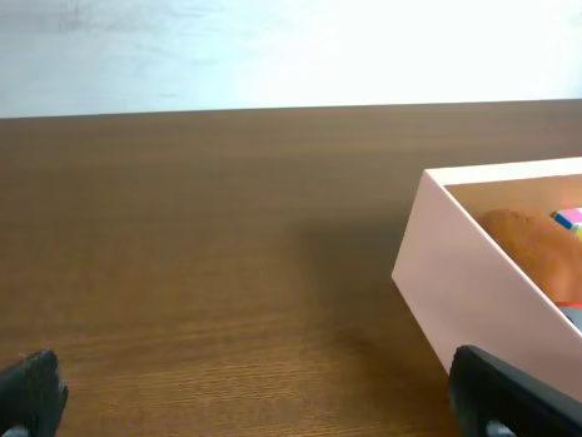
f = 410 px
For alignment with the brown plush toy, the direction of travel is right.
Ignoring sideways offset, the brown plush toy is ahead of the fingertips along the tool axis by 13.3 cm.
